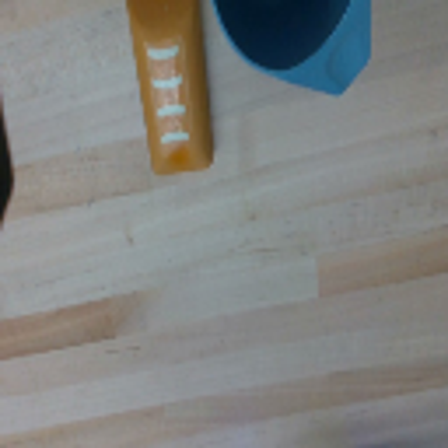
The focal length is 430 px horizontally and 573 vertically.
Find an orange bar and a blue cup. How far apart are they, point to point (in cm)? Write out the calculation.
Orange bar: at (173, 96), depth ≈ 30.6 cm
Blue cup: at (299, 40), depth ≈ 23.9 cm
Difference in the image plane ≈ 7.8 cm
Depth difference = 30.6 − 23.9 = 6.7 cm
Straight-line distance = √(difference in the image plane² + depth difference²) = √(7.8² + 6.7²) = 10.3 cm
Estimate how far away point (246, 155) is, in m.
0.345
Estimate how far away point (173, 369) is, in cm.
42.7
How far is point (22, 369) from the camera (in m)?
0.430
